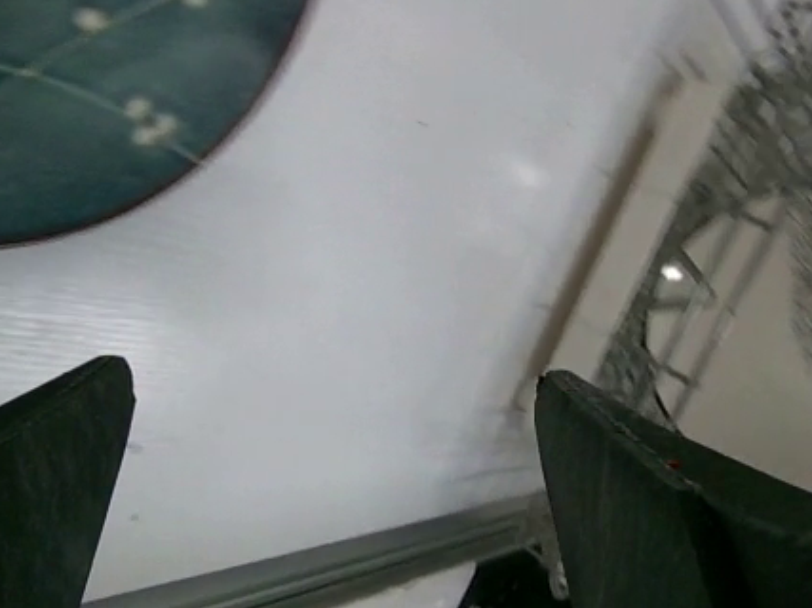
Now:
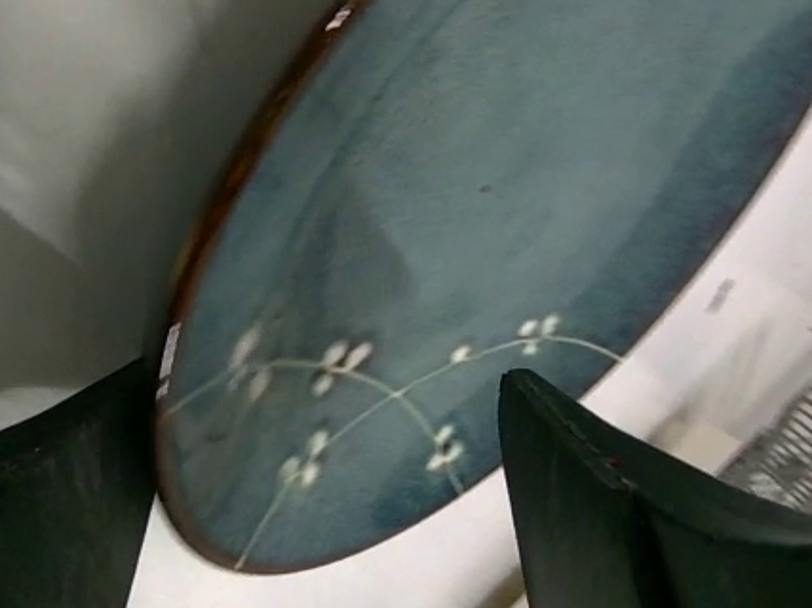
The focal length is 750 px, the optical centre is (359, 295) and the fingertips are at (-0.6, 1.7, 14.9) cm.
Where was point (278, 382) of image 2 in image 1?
out of view
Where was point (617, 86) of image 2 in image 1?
out of view
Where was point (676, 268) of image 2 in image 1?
out of view
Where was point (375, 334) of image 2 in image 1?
out of view
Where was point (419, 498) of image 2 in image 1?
[140, 173]
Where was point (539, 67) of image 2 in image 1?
out of view
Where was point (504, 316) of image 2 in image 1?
out of view
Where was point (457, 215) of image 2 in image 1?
out of view
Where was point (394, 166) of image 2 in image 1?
out of view
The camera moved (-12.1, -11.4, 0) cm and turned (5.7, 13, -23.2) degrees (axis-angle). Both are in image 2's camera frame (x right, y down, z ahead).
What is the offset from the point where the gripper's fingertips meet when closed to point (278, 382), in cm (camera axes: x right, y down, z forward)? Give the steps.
Same point in image 1: out of view, so can't triangulate
Estimated depth ≈ 15.5 cm
Right of the camera = (x - centre x) × depth / focal length = (278 - 359) × 15.5 / 750 = -1.7 cm
Down from the camera = (y - centre y) × depth / focal length = (382 - 295) × 15.5 / 750 = 1.8 cm
From the fingertips = (right, down, depth) - fingertips = (-1.7, 1.8, 15.5) - (-0.6, 1.7, 14.9) = (-1.1, 0.1, 0.6) cm
Between the fingers? yes
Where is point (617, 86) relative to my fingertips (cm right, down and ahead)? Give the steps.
Same point in image 1: out of view, so can't triangulate
Estimated depth ≈ 17.0 cm
Right of the camera = (x - centre x) × depth / focal length = (617 - 359) × 17.0 / 750 = 5.8 cm
Down from the camera = (y - centre y) × depth / focal length = (86 - 295) × 17.0 / 750 = -4.7 cm
From the fingertips = (right, down, depth) - fingertips = (5.8, -4.7, 17.0) - (-0.6, 1.7, 14.9) = (6.4, -6.4, 2.1) cm
Between the fingers? no
